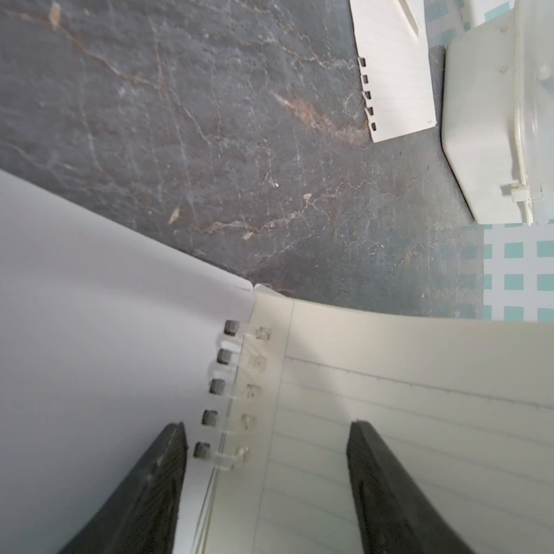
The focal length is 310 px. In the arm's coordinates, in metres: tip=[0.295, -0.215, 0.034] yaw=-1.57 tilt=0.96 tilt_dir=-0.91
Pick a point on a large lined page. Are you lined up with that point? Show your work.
Large lined page: at (537, 424)
Spot straight below the gripper: (218, 426)
Error right in the image ≈ 0.033 m
Error up in the image ≈ 0.012 m
Image right, in the arm's axes = (cos(yaw), sin(yaw)) = (cos(-1.57), sin(-1.57)) = (0.001, -1.000)
Image up, in the arm's axes = (-sin(yaw), cos(yaw)) = (1.000, 0.001)
Move = error right * image right + error up * image up = 0.033 * (0.001, -1.000) + 0.012 * (1.000, 0.001) = (0.012, -0.033) m
Goal = tip + move = (0.295, -0.215) + (0.012, -0.033) = (0.307, -0.248) m
Distance to move = sqrt(0.012^2 + (-0.033)^2) = 0.035 m
Lined up (within 0.02 m)? 0.035 >= 0.02, so no
